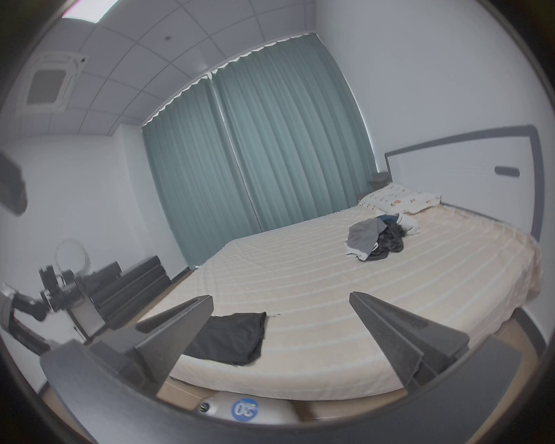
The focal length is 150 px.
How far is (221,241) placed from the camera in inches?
89.05

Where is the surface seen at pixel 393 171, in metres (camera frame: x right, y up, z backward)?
(1.187, 0.516, -1.253)

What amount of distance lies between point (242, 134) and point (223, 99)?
0.63 meters

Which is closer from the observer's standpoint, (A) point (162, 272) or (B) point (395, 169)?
(B) point (395, 169)

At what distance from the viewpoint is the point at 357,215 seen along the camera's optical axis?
3.995 ft

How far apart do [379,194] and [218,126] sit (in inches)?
84.13

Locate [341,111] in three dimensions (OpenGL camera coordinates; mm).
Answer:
(797, 1371, -1501)

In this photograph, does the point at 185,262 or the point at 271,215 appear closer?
the point at 271,215

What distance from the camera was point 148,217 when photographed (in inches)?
76.62

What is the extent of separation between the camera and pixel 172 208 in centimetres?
222.8

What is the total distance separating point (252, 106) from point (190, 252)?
2507 mm

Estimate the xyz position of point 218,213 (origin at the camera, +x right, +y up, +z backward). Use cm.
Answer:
(-87.1, 13.1, -213.1)

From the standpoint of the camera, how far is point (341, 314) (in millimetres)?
412

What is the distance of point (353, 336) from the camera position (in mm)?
321

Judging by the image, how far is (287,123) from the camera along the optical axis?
5.427ft

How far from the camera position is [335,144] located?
1.64 meters

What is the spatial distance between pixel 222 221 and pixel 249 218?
0.45 m

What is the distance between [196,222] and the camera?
223.1cm

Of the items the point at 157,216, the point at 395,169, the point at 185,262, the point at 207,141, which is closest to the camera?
the point at 395,169

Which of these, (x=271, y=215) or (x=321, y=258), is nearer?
(x=321, y=258)

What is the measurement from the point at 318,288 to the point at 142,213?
8.686ft

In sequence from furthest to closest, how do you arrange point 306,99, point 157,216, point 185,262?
point 185,262 > point 157,216 > point 306,99

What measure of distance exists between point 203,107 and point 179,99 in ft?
1.97
